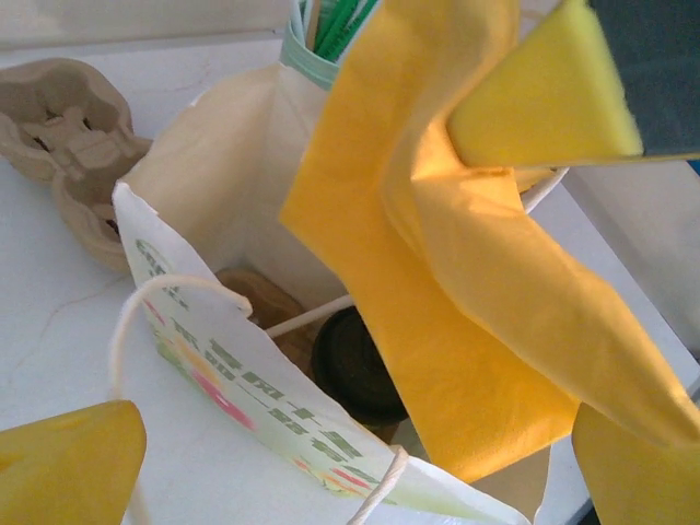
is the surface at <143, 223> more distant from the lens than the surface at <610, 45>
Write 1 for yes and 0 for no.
1
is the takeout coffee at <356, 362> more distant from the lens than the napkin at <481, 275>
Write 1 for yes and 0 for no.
1
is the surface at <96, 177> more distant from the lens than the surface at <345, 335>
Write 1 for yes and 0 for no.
1
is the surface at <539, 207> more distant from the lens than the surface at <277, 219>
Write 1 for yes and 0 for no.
1
